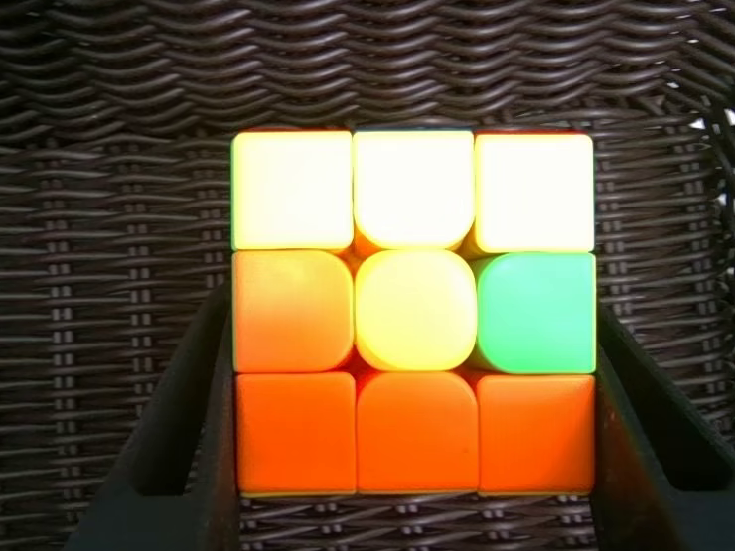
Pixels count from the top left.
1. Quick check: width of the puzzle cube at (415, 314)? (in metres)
around 0.020 m
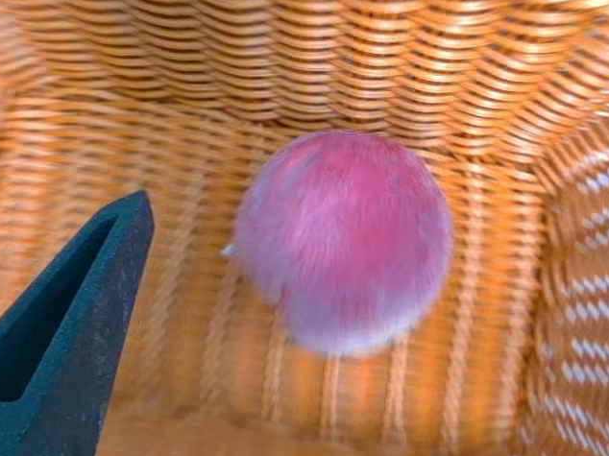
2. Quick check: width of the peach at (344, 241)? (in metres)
around 0.067 m
